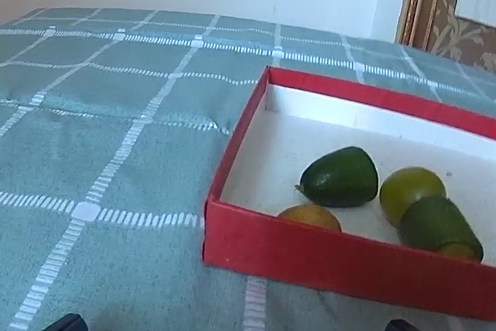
To fit around the fruit at <339, 179>, the fingers should spread 4 cm.
From the lens, the cloth at <30, 179> is about 23 cm away.
